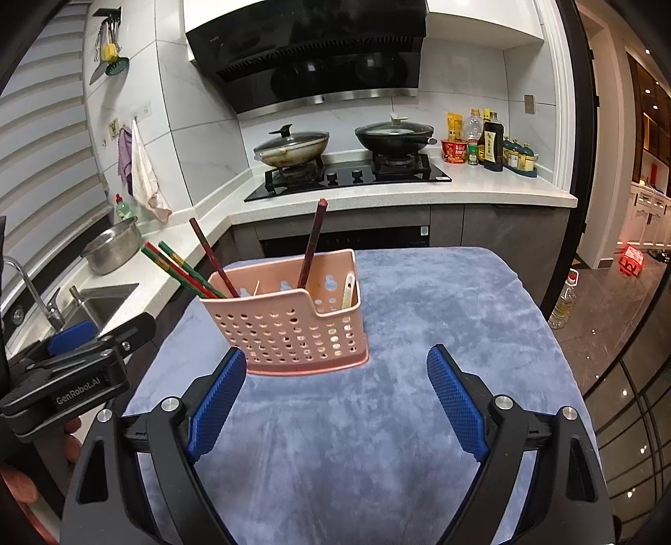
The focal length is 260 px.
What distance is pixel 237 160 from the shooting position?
1.135 metres

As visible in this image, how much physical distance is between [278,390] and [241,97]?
124.2cm

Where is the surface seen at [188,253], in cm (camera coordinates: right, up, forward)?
(-40.2, 7.6, 61.8)

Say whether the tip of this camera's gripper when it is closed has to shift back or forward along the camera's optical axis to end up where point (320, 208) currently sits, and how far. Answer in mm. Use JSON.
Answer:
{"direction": "forward", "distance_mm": 140}

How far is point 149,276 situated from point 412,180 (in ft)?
2.855

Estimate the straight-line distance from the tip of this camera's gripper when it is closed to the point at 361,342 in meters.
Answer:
0.200

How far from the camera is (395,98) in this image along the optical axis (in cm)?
100.6

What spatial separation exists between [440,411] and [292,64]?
4.082 ft

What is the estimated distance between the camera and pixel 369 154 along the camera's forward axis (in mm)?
1180

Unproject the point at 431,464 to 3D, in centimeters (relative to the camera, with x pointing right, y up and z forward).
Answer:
(9.9, -19.2, 21.0)

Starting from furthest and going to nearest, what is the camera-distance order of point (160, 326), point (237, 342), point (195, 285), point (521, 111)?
point (521, 111)
point (160, 326)
point (237, 342)
point (195, 285)

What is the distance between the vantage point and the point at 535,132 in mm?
774

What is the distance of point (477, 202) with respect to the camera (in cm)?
72.3

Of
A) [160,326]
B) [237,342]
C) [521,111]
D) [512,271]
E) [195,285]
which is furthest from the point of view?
[521,111]

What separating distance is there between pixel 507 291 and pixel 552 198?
0.629 meters

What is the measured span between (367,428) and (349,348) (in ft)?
0.342

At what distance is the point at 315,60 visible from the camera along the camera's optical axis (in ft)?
2.597

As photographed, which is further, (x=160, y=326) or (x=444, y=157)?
(x=444, y=157)

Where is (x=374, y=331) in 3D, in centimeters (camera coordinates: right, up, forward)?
(5.6, -7.4, 38.0)

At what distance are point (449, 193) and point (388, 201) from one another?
0.652ft

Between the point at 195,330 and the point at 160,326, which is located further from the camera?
the point at 160,326

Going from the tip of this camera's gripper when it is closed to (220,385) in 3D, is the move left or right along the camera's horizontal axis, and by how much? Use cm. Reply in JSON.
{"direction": "left", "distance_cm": 4.5}

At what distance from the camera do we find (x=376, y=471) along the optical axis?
0.217m

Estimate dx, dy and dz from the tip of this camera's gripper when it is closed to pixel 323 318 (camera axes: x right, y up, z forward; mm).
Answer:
(-16, -3, 153)

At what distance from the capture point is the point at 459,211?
76.5 cm

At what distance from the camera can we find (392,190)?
0.767m

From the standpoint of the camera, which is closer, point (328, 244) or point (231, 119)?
point (328, 244)
